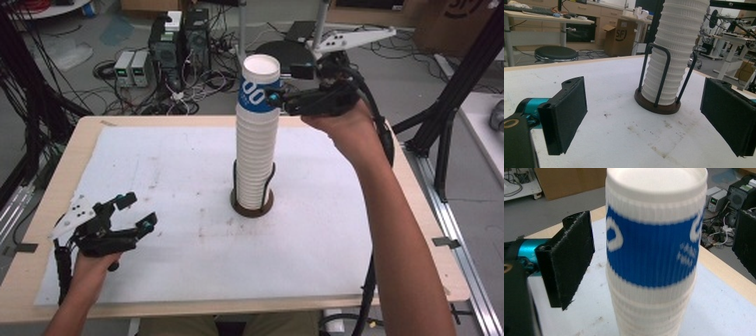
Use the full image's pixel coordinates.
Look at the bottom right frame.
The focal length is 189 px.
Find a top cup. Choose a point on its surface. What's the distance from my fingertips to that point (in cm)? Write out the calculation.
Where the fingertips would meet: at (663, 246), depth ~ 11.2 cm
Top cup: at (656, 219), depth ~ 9.6 cm
Ahead = object depth - fingertip depth = 9.6 - 11.2 = -1.6 cm
Right of the fingertips ~ -0.5 cm
Down from the fingertips ~ -1.5 cm
Distance = sqrt(ahead**2 + right**2 + down**2) = sqrt((-1.6)**2 + (-0.5)**2 + (-1.5)**2) = 2.2 cm
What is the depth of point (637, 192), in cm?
9.1
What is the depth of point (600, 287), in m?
0.47
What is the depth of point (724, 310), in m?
0.43
